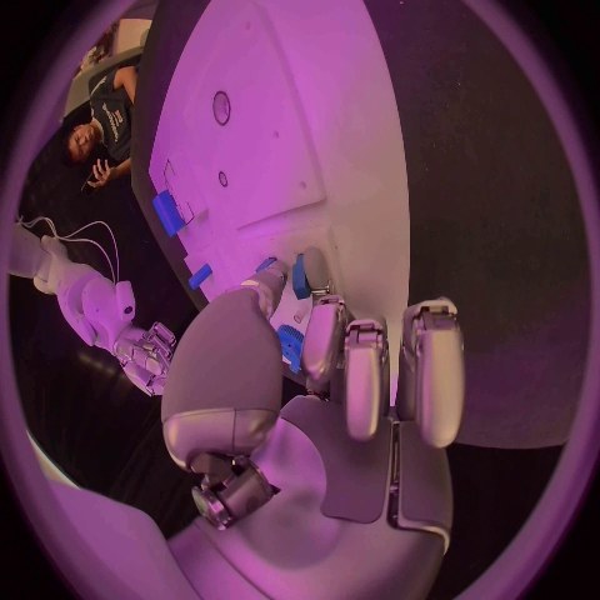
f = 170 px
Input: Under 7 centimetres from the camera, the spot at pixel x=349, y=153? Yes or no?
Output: No.
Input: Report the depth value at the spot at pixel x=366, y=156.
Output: The depth at the spot at pixel x=366, y=156 is 8.5 centimetres.
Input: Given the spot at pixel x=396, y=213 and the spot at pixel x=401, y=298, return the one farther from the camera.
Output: Looking at the spot at pixel x=396, y=213 and the spot at pixel x=401, y=298, the one further back is the spot at pixel x=401, y=298.
